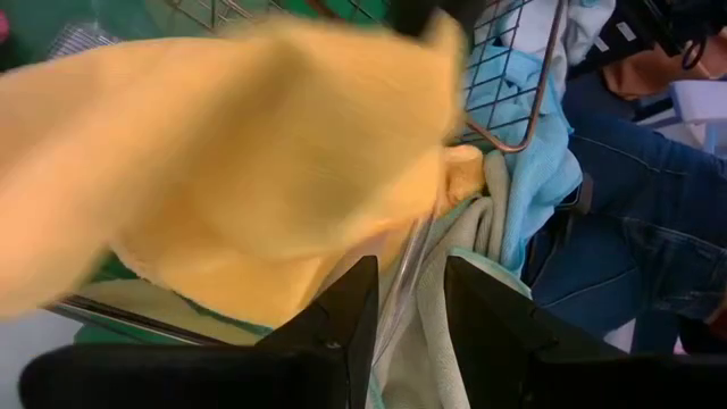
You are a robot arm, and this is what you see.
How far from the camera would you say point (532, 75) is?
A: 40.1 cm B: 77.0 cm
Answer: A
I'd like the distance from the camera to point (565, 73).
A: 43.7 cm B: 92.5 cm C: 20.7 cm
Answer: A
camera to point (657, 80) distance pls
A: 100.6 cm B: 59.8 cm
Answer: A
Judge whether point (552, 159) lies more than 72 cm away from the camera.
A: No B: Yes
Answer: A
